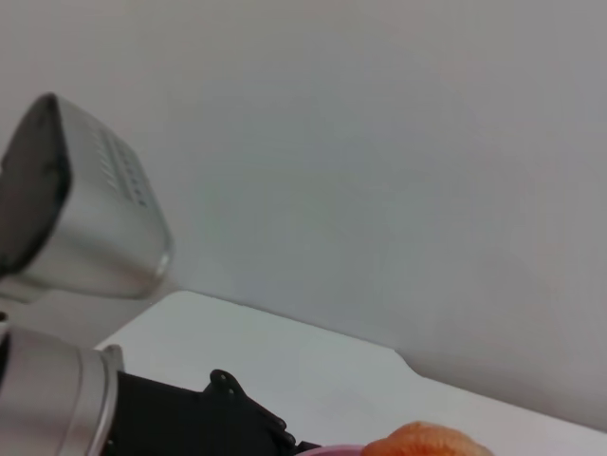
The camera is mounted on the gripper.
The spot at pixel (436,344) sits 58.2 cm from the camera.
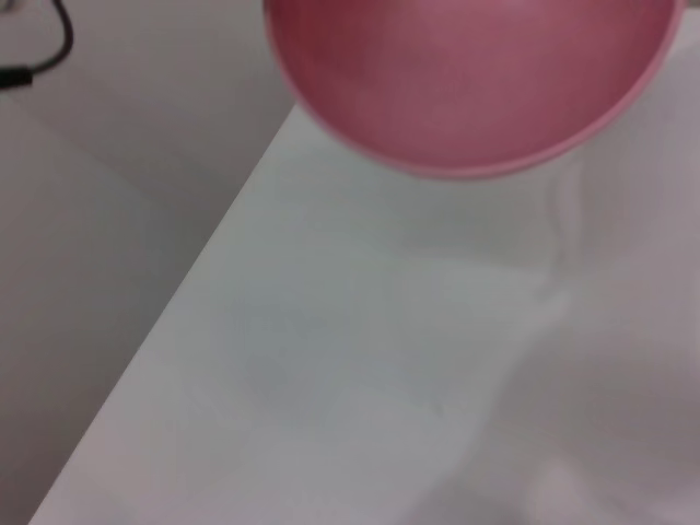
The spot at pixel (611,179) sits 42.6 cm from the camera.
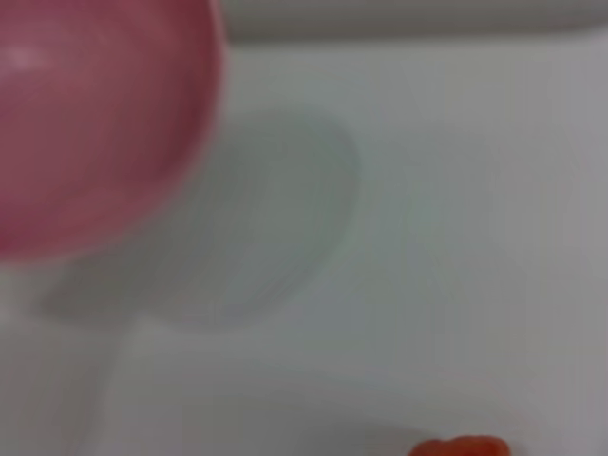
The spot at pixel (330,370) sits 29.3 cm from the camera.
